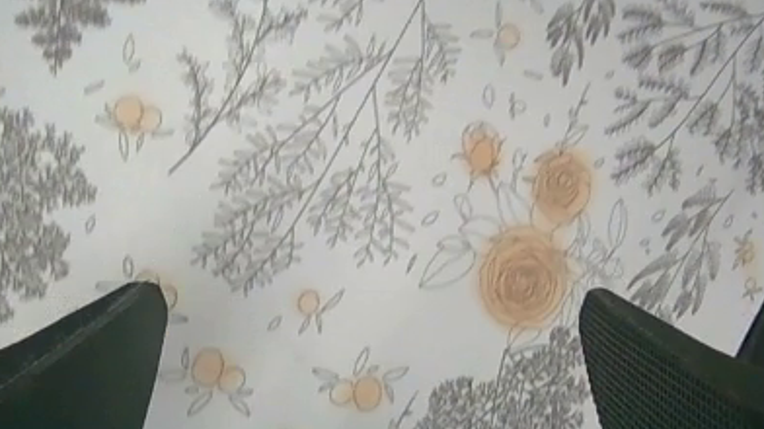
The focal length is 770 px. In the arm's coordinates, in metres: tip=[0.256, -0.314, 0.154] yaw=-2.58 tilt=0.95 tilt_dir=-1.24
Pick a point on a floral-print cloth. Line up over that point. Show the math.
Floral-print cloth: at (507, 26)
Going straight down, the gripper lands at: (256, 273)
Gap right in the picture ≈ 0.100 m
Gap up in the picture ≈ 0.099 m
Picture right, in the arm's axes = (cos(yaw), sin(yaw)) = (cos(-2.58), sin(-2.58)) = (-0.846, -0.533)
Picture up, in the arm's axes = (-sin(yaw), cos(yaw)) = (0.533, -0.846)
Move = gap right × picture right + gap up × picture up = 0.100 × (-0.846, -0.533) + 0.099 × (0.533, -0.846) = (-0.032, -0.137) m
Goal = tip + move = (0.256, -0.314) + (-0.032, -0.137) = (0.224, -0.451) m
Length of the move = √((-0.032)² + (-0.137)²) = 0.141 m
Lined up before the move (within 0.02 m)? 0.141 ≥ 0.02, so no
